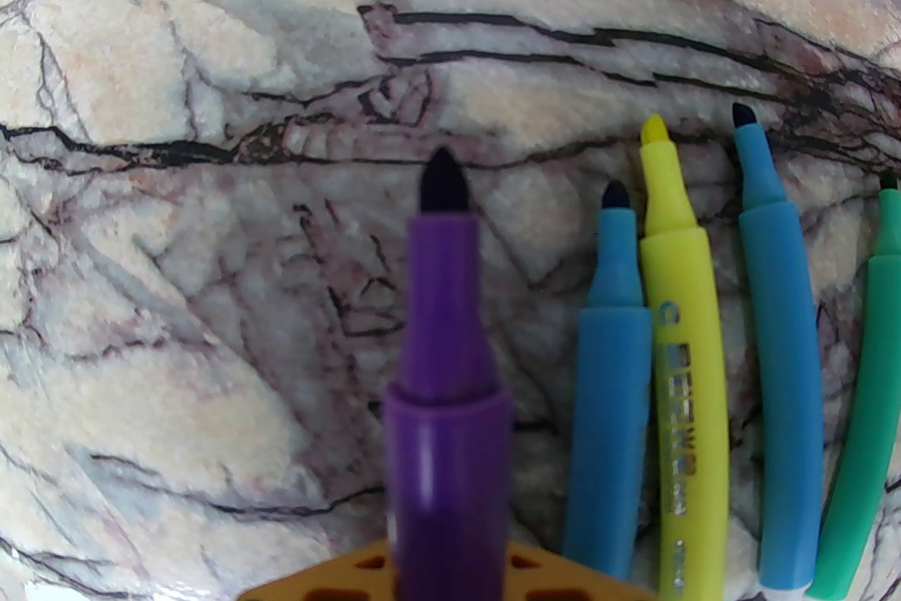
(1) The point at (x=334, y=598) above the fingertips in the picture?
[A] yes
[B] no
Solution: [B] no
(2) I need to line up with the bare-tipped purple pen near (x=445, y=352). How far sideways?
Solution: Left 0.3 cm.
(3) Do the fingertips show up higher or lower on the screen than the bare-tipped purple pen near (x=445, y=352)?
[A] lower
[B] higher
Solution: [A] lower
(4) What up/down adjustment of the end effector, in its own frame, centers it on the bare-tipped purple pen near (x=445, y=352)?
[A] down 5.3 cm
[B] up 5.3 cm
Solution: [B] up 5.3 cm
